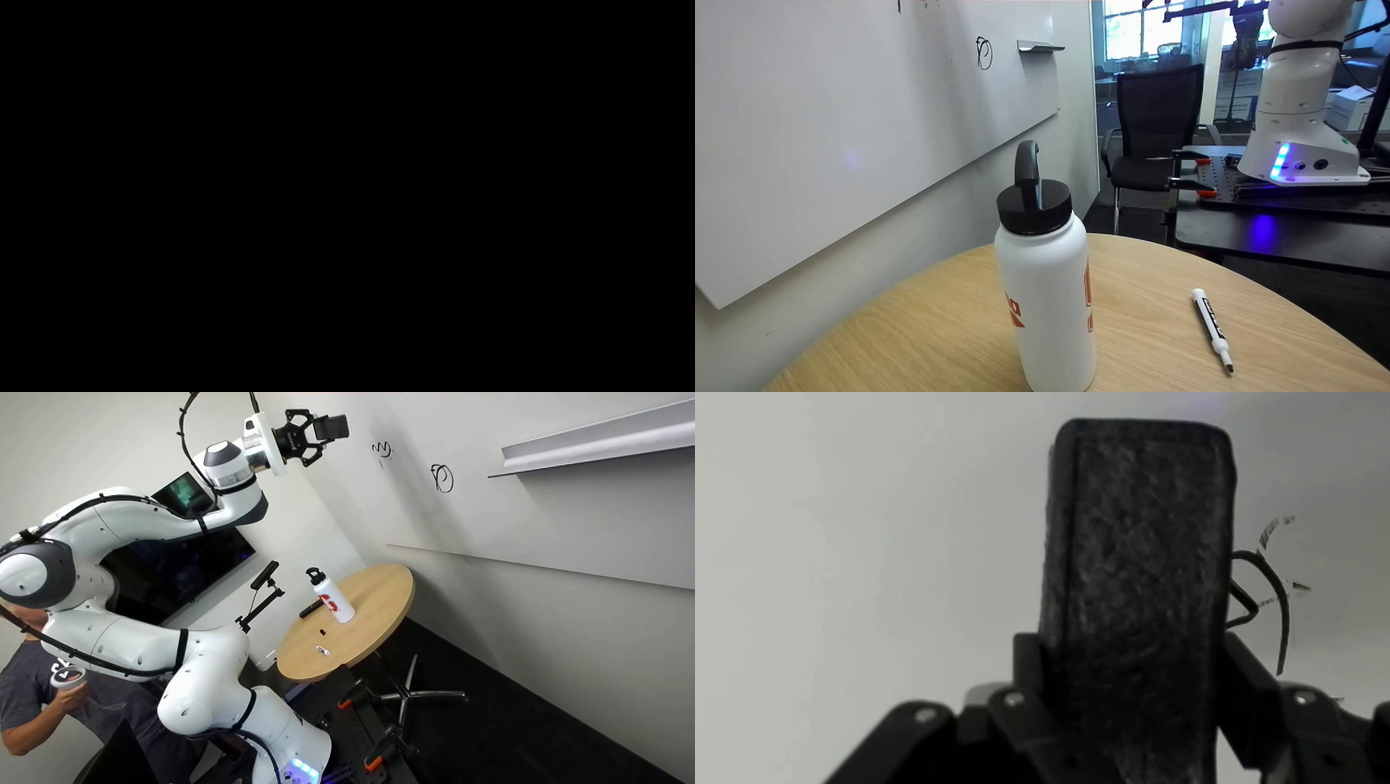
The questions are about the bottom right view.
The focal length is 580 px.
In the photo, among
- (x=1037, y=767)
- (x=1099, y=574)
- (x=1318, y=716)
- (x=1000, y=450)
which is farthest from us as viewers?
(x=1000, y=450)

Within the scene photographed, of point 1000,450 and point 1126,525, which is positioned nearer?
point 1126,525

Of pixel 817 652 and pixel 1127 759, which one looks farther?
pixel 817 652

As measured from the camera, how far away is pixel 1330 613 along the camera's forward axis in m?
0.34

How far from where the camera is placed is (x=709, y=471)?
0.30m

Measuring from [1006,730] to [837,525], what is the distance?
0.762ft

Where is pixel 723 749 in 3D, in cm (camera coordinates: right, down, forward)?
(-18.6, 9.4, 32.5)

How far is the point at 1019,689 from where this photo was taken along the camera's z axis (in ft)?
0.41

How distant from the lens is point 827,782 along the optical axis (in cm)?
9.5

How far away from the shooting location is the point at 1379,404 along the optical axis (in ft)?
1.07

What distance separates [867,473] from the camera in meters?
0.31

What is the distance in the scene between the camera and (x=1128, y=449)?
14.9 cm

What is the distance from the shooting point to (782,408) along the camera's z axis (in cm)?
30.5

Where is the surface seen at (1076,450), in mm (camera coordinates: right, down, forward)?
(9, -35, 148)

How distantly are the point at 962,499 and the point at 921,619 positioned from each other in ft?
0.23

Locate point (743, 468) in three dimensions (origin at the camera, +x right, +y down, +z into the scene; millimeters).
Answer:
(-161, -64, 305)

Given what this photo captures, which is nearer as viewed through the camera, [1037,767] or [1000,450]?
[1037,767]

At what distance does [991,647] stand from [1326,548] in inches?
7.81

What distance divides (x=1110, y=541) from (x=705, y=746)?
294mm

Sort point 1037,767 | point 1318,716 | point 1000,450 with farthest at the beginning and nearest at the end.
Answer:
point 1000,450
point 1318,716
point 1037,767

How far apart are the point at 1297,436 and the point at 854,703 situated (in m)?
0.29

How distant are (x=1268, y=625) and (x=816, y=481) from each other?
0.876 feet

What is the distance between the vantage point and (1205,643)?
0.15 m
